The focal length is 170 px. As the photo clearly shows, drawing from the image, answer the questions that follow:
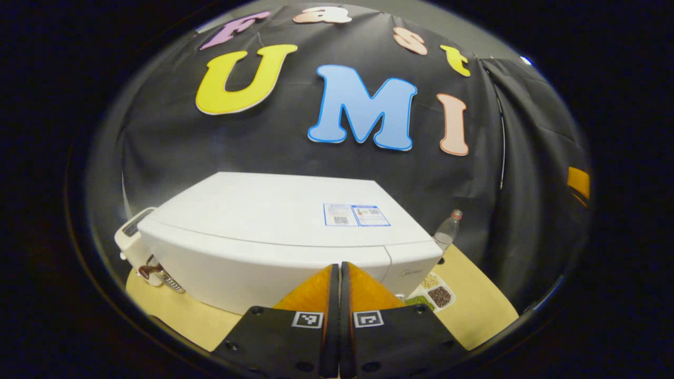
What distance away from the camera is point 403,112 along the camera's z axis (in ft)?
1.61

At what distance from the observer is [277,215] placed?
21.8cm

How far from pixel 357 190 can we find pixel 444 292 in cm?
42.9

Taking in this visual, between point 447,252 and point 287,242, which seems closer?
point 287,242

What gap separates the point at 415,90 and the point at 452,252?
28.42 inches

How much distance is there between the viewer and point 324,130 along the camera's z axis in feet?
1.58

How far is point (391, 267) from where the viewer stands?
0.540 feet

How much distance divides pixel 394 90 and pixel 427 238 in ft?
1.78

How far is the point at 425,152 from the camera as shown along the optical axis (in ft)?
1.79

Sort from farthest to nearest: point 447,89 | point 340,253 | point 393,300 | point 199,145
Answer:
point 447,89 > point 199,145 > point 340,253 > point 393,300

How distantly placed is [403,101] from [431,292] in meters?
0.70

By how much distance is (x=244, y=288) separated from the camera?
16.1 cm

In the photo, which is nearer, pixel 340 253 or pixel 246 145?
pixel 340 253

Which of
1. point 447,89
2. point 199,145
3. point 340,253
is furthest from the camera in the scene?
point 447,89

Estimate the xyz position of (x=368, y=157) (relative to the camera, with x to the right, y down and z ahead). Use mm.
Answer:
(100, -133, 535)

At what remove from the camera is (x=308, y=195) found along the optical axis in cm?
29.4

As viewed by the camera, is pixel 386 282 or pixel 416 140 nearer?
pixel 386 282

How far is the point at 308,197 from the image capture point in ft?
0.94

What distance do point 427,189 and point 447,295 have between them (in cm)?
44.9

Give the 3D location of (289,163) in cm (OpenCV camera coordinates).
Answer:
(-14.7, -10.1, 49.6)

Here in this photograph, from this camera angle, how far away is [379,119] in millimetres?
506

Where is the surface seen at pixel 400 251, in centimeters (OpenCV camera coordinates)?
(7.1, 7.6, 17.0)

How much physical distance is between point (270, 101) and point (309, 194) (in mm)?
369
